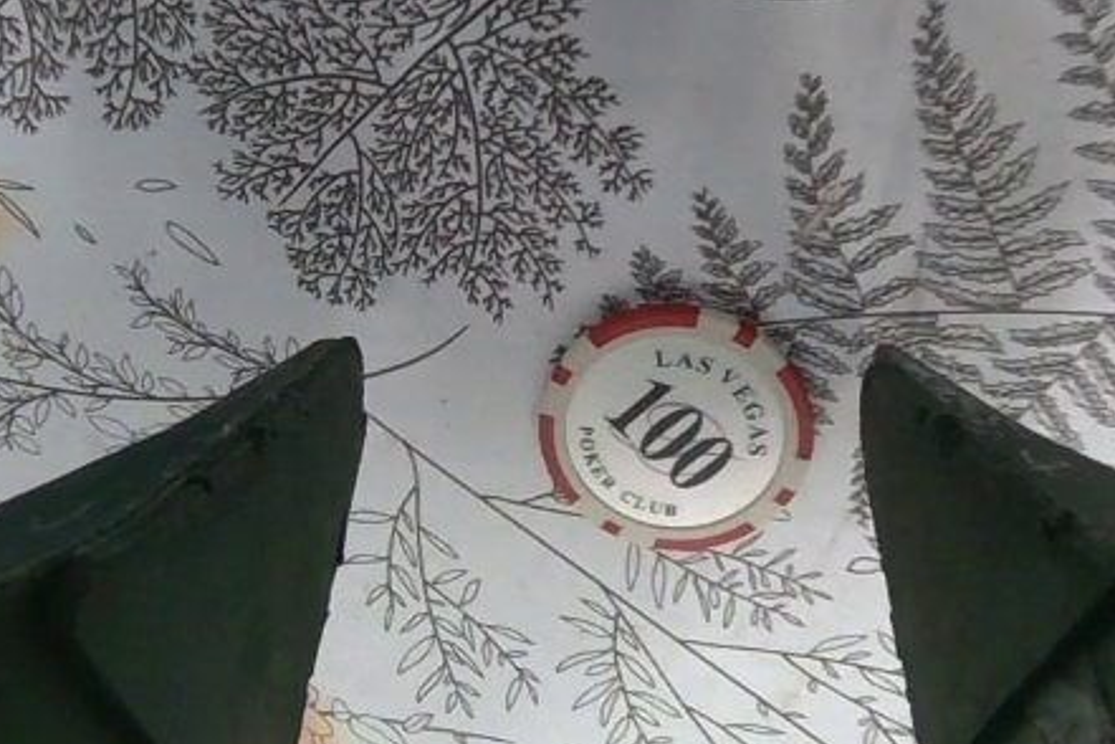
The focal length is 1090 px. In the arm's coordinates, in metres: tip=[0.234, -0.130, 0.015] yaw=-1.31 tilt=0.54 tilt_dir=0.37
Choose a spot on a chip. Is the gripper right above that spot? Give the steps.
Chip: at (676, 406)
Where the gripper would land: (605, 338)
Error right in the picture ≈ 0.011 m
Error up in the picture ≈ -0.010 m
Picture right, in the arm's axes = (cos(yaw), sin(yaw)) = (cos(-1.31), sin(-1.31)) = (0.258, -0.966)
Picture up, in the arm's axes = (-sin(yaw), cos(yaw)) = (0.966, 0.258)
Move = error right * picture right + error up * picture up = 0.011 * (0.258, -0.966) + (-0.010) * (0.966, 0.258) = (-0.007, -0.013) m
Goal = tip + move = (0.234, -0.130) + (-0.007, -0.013) = (0.227, -0.143) m
Distance to move = sqrt((-0.007)^2 + (-0.013)^2) = 0.015 m
Lined up (within 0.02 m)? 0.015 < 0.02, so yes
